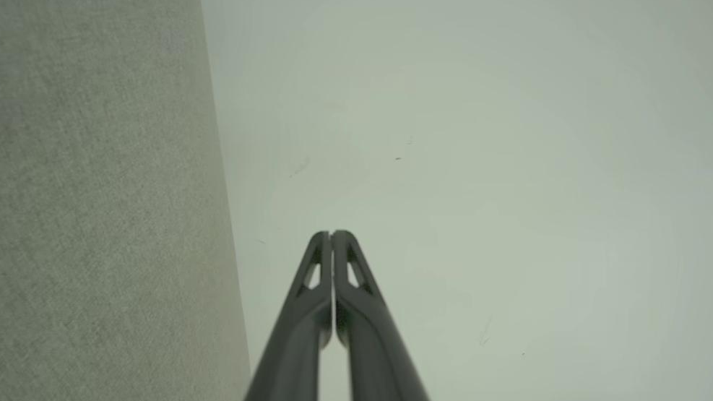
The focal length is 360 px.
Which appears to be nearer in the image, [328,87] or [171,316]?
[171,316]

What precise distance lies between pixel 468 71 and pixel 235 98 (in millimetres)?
343

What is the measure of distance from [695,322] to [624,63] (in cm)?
55.3

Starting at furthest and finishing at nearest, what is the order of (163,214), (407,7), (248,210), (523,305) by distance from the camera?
(523,305) → (248,210) → (407,7) → (163,214)

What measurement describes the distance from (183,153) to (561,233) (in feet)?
2.114

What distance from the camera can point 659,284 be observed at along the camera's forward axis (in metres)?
0.679

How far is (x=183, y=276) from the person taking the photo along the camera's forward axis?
0.255 m

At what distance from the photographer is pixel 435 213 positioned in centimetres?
63.3

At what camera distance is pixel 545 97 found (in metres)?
0.540

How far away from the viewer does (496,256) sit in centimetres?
68.4

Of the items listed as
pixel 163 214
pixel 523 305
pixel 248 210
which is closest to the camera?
pixel 163 214

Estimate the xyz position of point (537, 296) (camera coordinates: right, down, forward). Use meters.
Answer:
(0.351, 0.188, 0.734)

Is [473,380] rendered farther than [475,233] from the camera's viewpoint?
Yes

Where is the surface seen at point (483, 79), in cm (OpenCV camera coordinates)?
(18.2, -17.6, 52.4)

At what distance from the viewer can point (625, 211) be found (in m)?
0.635

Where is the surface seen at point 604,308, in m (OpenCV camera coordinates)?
(0.466, 0.205, 0.712)

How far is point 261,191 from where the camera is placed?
23.43 inches

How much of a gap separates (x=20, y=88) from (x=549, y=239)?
0.731 meters

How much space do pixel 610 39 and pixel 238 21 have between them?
51.1cm

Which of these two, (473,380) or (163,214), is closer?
(163,214)

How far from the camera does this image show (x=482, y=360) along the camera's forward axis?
824mm

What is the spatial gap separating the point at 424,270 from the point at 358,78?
1.252 feet

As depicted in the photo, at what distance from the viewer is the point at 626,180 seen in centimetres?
61.0
